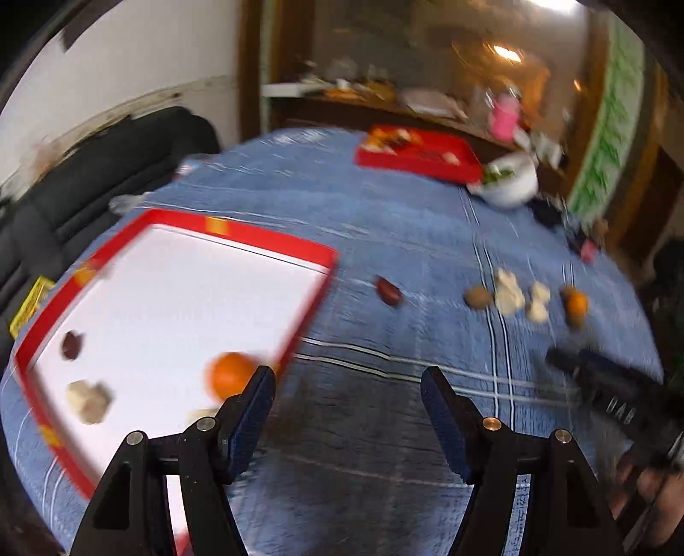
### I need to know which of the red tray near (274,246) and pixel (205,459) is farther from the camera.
The red tray near (274,246), by depth.

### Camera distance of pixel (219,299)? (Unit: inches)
8in.

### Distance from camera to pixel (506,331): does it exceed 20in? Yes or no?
No

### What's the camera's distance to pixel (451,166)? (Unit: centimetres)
Roughly 39cm from the viewpoint.

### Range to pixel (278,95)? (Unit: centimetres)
Close to 80cm.

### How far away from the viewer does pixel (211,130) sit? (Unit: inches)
Somewhere near 38in.

